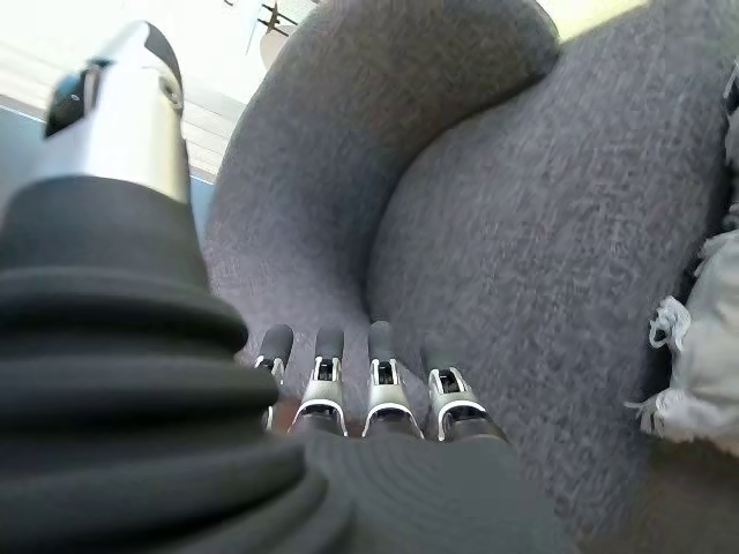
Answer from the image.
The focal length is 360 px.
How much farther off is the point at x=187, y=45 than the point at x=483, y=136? 1009 millimeters
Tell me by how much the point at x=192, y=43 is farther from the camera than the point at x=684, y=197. 1259 millimeters
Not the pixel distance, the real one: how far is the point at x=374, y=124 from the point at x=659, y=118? 501 millimeters
